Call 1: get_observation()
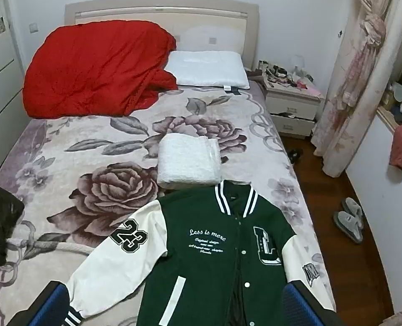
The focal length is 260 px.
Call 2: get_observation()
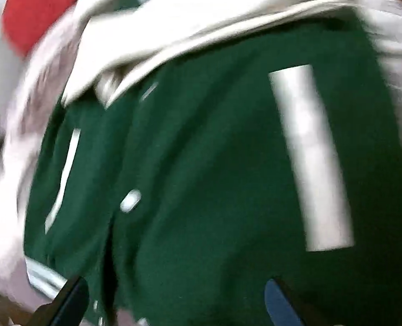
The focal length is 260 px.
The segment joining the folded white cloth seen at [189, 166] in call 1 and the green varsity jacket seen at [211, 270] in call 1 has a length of 0.39 m.
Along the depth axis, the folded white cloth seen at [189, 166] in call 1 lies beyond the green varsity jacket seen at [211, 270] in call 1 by 0.23 m.
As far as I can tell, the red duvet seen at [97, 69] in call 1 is 1.34 m from the camera.
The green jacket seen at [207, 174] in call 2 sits 0.23 m from the camera.
